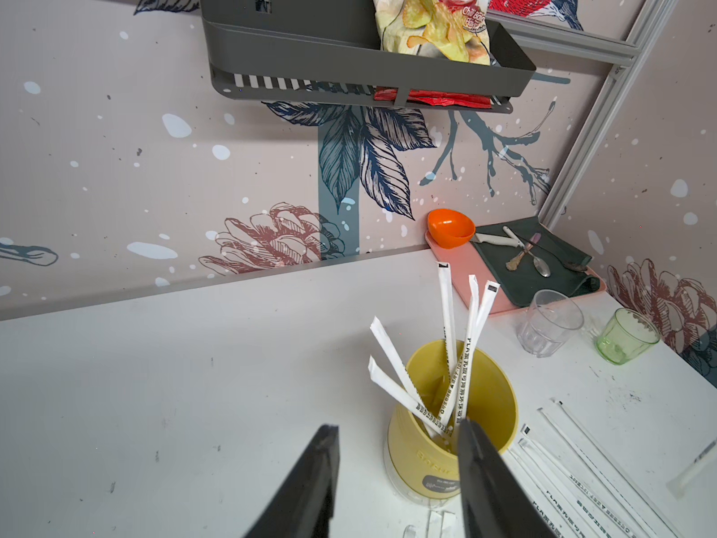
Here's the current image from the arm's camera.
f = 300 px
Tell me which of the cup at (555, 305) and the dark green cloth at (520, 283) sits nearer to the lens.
Measured from the camera, the closer of the cup at (555, 305) and the dark green cloth at (520, 283) is the cup.
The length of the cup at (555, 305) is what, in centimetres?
The overall length of the cup at (555, 305) works out to 11.3 centimetres.
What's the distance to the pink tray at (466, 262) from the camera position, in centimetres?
From the lens, the pink tray at (466, 262) is about 70.1 centimetres away.
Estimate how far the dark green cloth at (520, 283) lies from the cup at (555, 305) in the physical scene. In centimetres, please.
distance from the cup at (555, 305) to the dark green cloth at (520, 283) is roughly 13.4 centimetres
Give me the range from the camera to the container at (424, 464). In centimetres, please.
Seen from the camera, the container at (424, 464) lies at a depth of 27.8 centimetres.
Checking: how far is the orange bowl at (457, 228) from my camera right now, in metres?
Seen from the camera, the orange bowl at (457, 228) lies at a depth of 0.735 metres.
